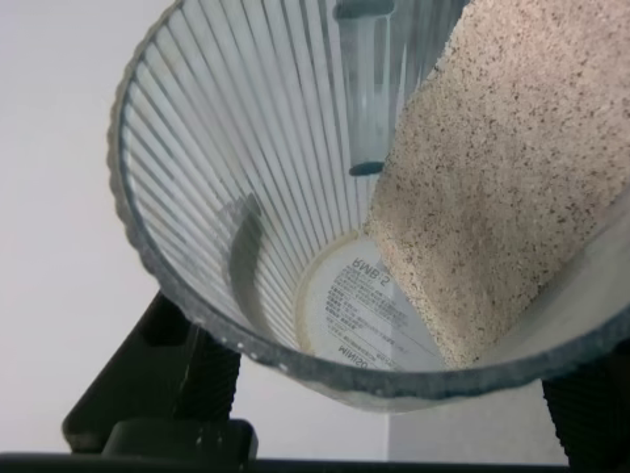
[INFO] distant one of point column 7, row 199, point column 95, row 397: point column 7, row 199
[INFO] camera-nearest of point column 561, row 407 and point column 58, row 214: point column 561, row 407
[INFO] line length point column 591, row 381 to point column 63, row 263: 539 mm
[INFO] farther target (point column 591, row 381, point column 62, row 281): point column 62, row 281
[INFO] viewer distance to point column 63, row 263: 498 mm
